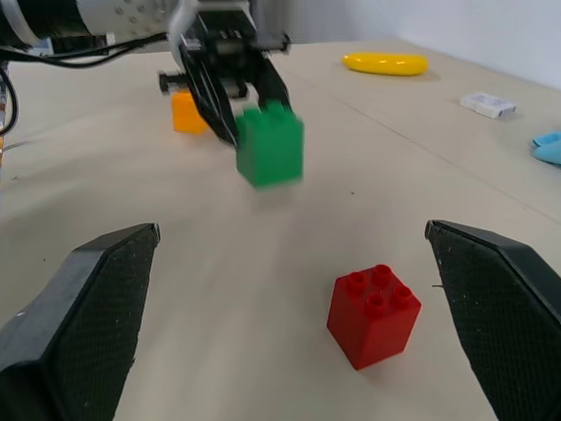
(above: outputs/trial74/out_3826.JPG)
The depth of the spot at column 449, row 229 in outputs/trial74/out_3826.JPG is 93 mm.
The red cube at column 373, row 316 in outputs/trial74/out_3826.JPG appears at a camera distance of 182 mm.
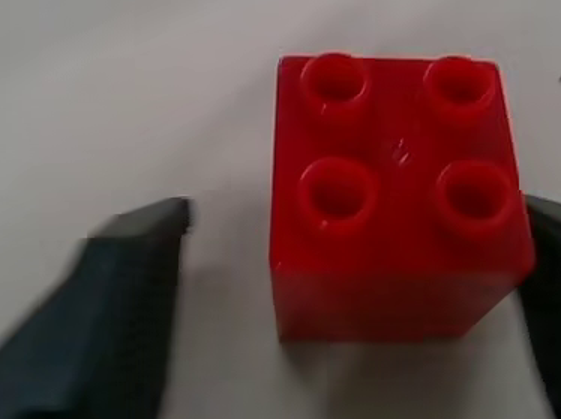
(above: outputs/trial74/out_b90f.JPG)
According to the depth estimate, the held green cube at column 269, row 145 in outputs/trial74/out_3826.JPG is 238 mm from the camera.
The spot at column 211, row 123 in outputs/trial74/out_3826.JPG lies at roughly 270 mm from the camera.
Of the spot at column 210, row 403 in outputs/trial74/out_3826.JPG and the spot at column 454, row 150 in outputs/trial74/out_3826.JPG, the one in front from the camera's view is the spot at column 210, row 403 in outputs/trial74/out_3826.JPG.
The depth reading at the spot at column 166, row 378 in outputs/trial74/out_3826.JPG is 191 mm.
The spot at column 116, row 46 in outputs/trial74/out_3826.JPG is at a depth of 329 mm.
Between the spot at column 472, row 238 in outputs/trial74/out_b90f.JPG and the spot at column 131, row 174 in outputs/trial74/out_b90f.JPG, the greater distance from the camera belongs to the spot at column 131, row 174 in outputs/trial74/out_b90f.JPG.
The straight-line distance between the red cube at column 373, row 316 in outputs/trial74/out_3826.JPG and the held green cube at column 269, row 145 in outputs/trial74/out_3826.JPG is 115 mm.
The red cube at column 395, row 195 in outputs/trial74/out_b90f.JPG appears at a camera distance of 77 mm.
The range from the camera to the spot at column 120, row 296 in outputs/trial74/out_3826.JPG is 78 mm.
